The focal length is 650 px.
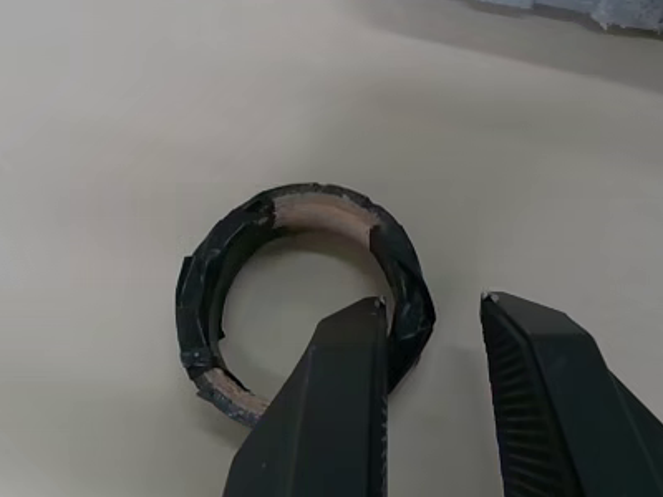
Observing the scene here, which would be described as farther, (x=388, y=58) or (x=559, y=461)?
(x=388, y=58)

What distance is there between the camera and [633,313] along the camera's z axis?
11.1 centimetres

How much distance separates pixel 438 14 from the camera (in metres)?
0.139

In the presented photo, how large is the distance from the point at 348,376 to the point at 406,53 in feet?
0.275

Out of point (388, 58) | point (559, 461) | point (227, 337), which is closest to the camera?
point (559, 461)

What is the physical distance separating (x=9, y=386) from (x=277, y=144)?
0.064m

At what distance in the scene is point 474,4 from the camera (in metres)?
0.142

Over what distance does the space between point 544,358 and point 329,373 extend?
0.024 meters

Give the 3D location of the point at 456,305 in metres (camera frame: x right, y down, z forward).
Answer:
(0.021, 0.010, 0.110)

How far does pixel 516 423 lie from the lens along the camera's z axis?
0.076 metres

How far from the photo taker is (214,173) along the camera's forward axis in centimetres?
12.6

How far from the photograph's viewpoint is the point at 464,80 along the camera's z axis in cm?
13.1

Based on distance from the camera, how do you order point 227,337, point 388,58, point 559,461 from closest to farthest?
point 559,461 → point 227,337 → point 388,58

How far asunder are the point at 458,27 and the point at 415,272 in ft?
0.199

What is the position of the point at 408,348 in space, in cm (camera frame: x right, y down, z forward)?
(1.2, 1.6, 10.3)

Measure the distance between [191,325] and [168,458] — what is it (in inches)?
0.86

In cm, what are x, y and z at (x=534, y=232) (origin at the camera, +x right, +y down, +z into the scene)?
(3.7, -0.3, 11.7)

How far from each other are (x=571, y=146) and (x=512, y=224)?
2.2cm

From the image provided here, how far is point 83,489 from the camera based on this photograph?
108 millimetres

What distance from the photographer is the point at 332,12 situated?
141 mm

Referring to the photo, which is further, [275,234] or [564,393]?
[275,234]

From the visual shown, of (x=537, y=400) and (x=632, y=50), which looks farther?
(x=632, y=50)

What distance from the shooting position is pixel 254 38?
140mm
